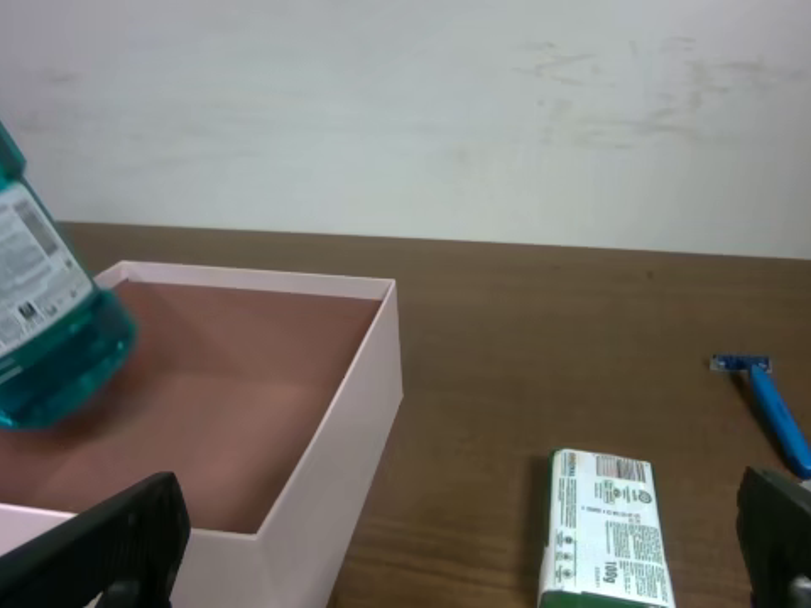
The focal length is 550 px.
### find the forward offset of the blue bottle from the fingertips along the tool axis
About 13.7 cm, forward only.

### Which side of the fingers is the green-white packet on, and how far over?
Should be 7.4 cm to the right.

### teleop check: sideways distance from claw to the blue bottle?
From here, 18.6 cm to the left.

### How far in front of the end effector tip, along its axis, is the green-white packet?
12.1 cm along the approach axis.

